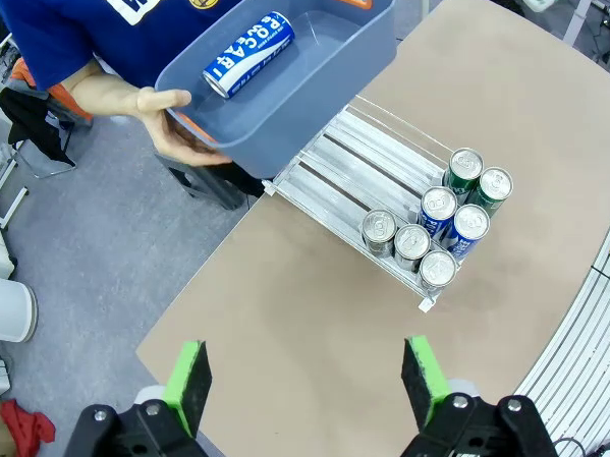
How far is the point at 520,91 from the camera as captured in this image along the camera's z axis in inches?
25.70

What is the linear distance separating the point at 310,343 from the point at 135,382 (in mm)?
1383

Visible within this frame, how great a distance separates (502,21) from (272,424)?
1.025 metres

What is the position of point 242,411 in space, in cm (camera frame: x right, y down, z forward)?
(-11.3, 33.3, 60.5)

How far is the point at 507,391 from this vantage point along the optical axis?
1.695 feet

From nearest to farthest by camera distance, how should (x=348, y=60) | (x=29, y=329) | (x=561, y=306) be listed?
(x=348, y=60) → (x=561, y=306) → (x=29, y=329)

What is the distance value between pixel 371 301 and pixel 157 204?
1513 millimetres

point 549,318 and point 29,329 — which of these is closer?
point 549,318

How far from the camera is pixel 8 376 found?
68.55 inches

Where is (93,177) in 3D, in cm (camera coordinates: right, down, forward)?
(-129.6, -31.4, 197.9)

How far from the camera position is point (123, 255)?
1771 millimetres

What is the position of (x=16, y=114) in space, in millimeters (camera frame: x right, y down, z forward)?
(-1542, -614, 1463)

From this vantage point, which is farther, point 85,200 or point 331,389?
point 85,200

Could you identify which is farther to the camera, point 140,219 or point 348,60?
point 140,219

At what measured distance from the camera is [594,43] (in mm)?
1578

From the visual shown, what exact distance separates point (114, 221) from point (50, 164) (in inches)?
31.79

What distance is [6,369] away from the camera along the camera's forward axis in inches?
68.13

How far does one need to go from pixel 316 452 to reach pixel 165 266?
135.9 cm

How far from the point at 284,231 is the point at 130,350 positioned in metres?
1.384

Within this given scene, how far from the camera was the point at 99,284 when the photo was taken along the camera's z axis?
69.23 inches

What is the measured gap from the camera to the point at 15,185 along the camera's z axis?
219.8cm

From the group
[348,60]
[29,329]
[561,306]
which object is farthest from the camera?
[29,329]

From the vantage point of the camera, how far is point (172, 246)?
1.726 meters
